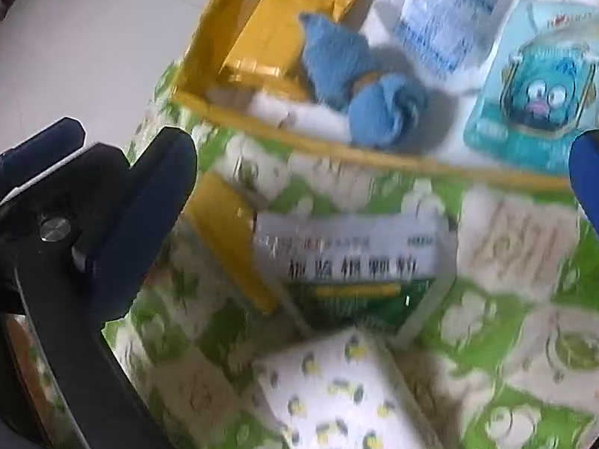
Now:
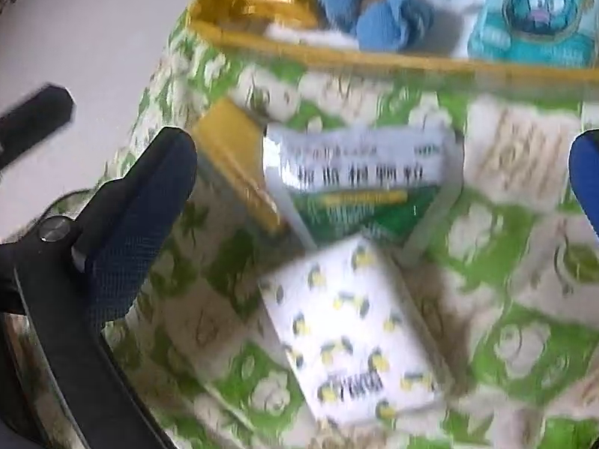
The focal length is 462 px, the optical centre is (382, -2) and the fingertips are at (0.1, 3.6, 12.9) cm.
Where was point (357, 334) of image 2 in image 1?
[352, 418]
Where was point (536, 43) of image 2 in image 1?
[535, 136]
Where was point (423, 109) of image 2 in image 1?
[417, 195]
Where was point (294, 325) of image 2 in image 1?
[289, 406]
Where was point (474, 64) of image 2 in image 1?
[471, 162]
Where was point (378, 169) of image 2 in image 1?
[371, 262]
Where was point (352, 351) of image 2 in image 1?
[347, 432]
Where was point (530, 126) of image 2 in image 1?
[525, 216]
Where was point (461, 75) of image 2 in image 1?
[456, 173]
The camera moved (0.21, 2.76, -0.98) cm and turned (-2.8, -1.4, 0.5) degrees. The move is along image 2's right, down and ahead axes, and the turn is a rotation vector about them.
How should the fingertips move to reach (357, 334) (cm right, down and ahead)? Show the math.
In image 1: (352, 418)
Lens distortion: too large to triangulate
Depth ~ 13.5 cm
Right of the camera ~ -0.9 cm
Down from the camera ~ 12.2 cm
From the fingertips = (right, down, depth) - fingertips = (-0.9, 12.2, 13.5) - (0.1, 3.6, 12.9) = (-1.0, 8.6, 0.6) cm
If I closed now, would that point be between the fingertips? no
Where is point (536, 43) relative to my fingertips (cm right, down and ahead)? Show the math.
In image 1: (535, 136)
Lens distortion: too large to triangulate
Depth ~ 17.9 cm
Right of the camera ~ 6.2 cm
Down from the camera ~ 1.8 cm
From the fingertips = (right, down, depth) - fingertips = (6.2, 1.8, 17.9) - (0.1, 3.6, 12.9) = (6.1, -1.8, 5.0) cm
If I closed now, would that point be between the fingertips? no
